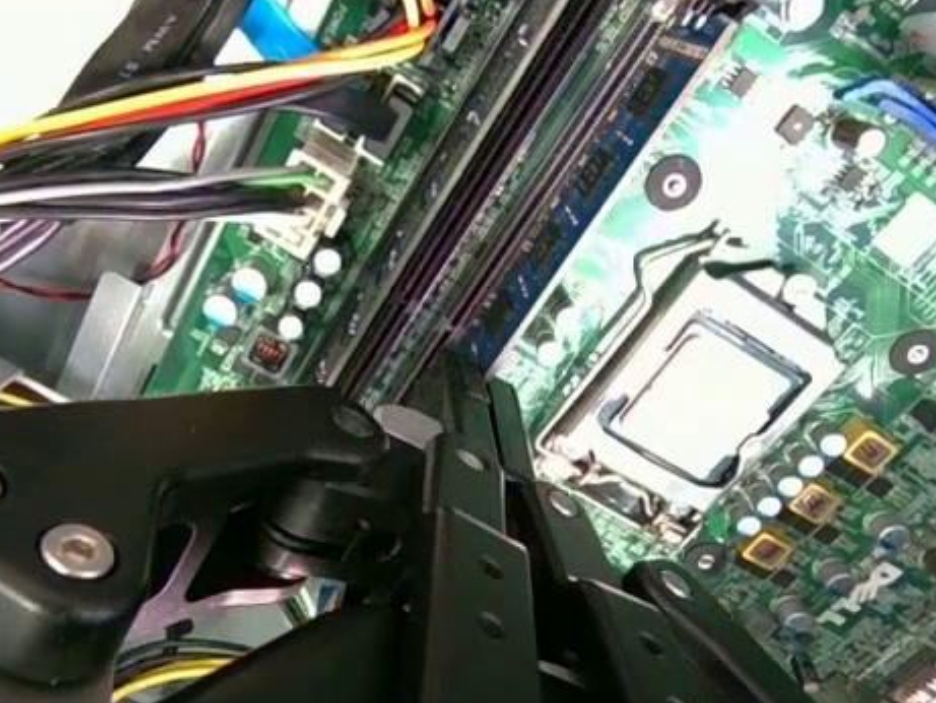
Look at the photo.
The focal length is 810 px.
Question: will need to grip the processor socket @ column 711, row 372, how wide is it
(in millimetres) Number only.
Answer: 65

